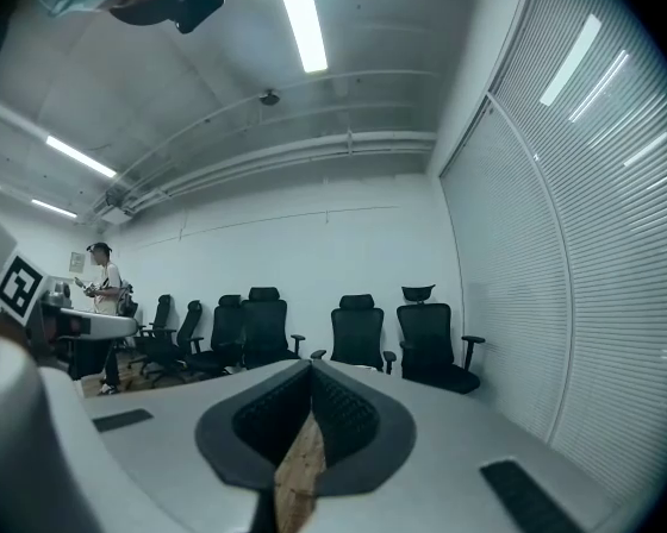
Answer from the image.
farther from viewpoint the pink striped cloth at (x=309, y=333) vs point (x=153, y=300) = not found
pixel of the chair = (x=361, y=328)
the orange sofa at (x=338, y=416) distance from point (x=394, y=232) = orange sofa not found
